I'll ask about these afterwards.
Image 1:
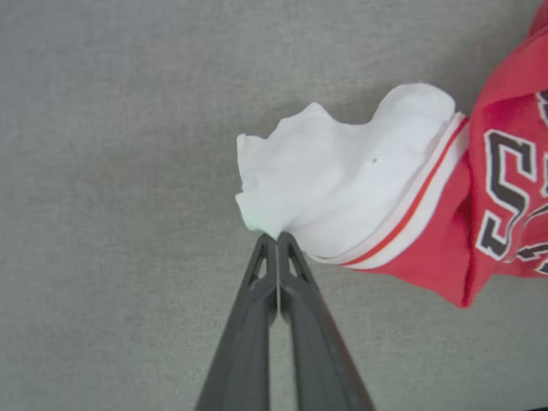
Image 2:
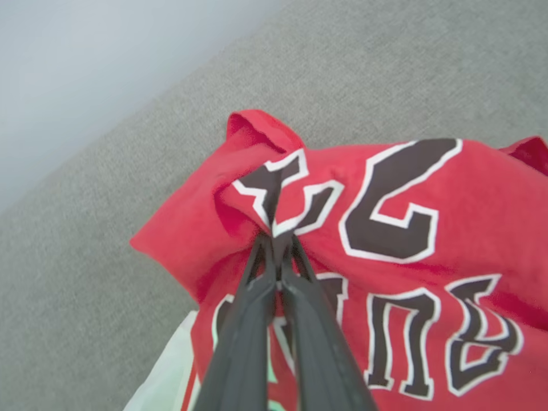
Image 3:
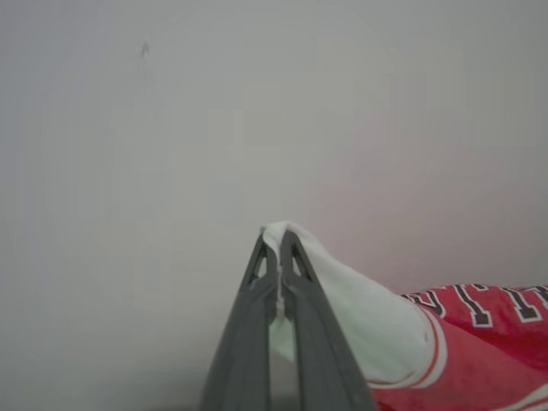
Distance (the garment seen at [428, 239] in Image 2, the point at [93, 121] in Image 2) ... 39.2 centimeters
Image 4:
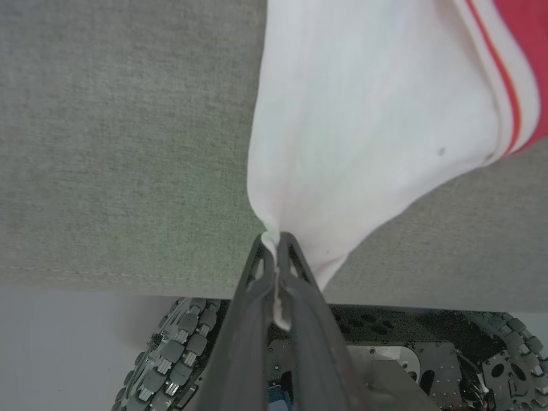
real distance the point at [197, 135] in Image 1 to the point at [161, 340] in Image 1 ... 15.3 centimeters
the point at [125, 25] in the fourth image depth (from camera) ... 9.8 centimeters
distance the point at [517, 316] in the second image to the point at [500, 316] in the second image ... 1.5 centimeters
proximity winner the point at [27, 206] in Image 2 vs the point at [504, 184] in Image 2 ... the point at [504, 184] in Image 2
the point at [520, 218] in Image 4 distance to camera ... 14.1 centimeters
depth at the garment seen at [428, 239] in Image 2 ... 10.2 centimeters
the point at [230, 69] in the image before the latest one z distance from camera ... 26.3 centimeters
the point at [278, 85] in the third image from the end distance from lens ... 23.1 centimeters
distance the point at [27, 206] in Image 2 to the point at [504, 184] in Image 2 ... 32.7 centimeters
